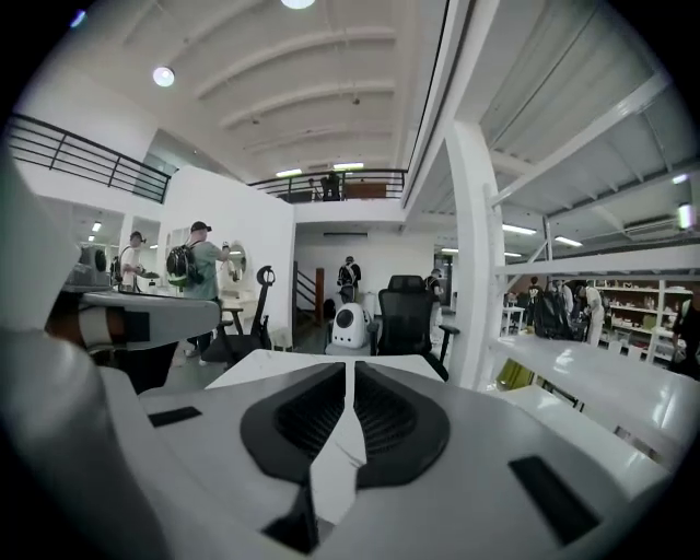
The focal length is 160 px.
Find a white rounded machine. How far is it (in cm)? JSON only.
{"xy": [348, 325], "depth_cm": 143.3}
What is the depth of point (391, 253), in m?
4.497
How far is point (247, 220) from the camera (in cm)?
210.6
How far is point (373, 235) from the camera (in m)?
4.534
